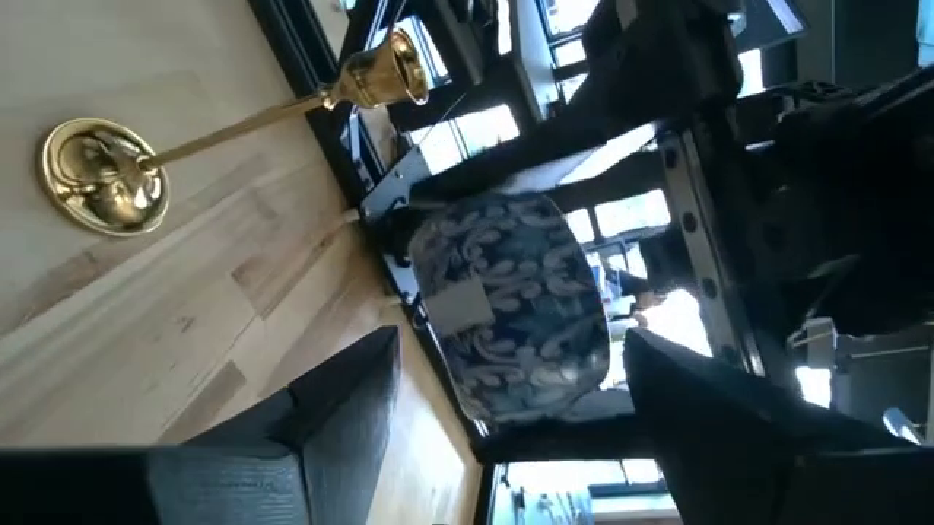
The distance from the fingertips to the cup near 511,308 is 12 mm.
